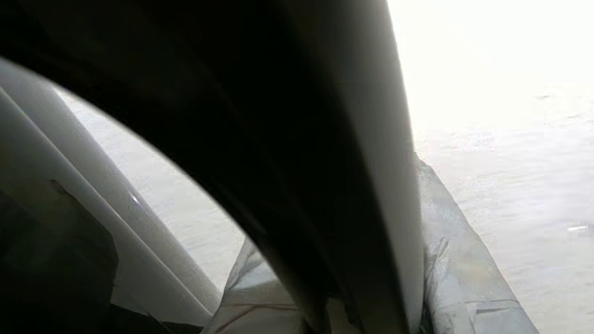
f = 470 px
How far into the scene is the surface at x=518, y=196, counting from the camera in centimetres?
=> 31.8cm
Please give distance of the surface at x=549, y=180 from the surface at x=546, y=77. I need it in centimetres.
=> 9.6cm
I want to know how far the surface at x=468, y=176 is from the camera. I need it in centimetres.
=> 32.9cm
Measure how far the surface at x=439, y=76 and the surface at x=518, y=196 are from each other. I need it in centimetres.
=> 11.8cm
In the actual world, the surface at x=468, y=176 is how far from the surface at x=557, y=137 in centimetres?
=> 7.8cm
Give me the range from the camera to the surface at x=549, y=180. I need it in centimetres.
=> 32.2cm
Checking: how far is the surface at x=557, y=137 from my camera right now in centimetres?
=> 34.0cm
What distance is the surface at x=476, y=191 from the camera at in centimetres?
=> 32.3cm
